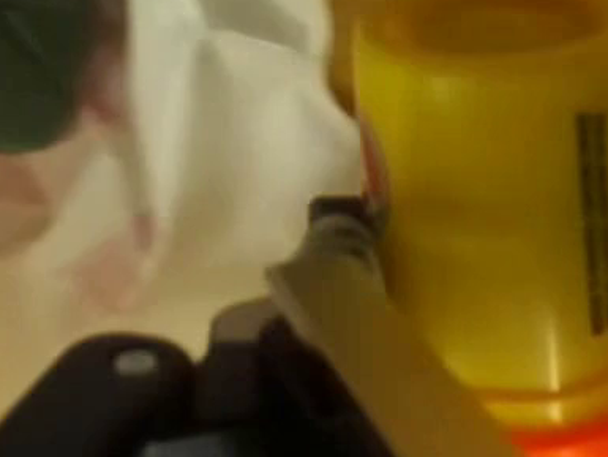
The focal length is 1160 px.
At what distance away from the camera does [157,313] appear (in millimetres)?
229

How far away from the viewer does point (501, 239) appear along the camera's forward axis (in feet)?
0.472

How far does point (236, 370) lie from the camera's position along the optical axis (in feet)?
0.413

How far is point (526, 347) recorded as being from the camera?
0.148 metres

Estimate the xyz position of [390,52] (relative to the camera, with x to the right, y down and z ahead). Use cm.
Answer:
(1.1, -2.2, 14.4)

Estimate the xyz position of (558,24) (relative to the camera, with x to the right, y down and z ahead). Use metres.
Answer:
(0.033, -0.026, 0.147)

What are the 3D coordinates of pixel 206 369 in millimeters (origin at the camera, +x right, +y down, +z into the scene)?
(-10, 15, 125)

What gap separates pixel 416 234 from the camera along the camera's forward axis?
149 millimetres

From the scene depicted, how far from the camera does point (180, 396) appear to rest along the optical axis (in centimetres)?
11.5

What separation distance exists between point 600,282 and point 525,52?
0.101 ft

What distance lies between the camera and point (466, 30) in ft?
0.487

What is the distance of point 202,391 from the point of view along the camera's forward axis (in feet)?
0.396

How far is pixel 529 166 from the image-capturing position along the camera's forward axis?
140 mm

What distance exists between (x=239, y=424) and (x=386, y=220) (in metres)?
0.045
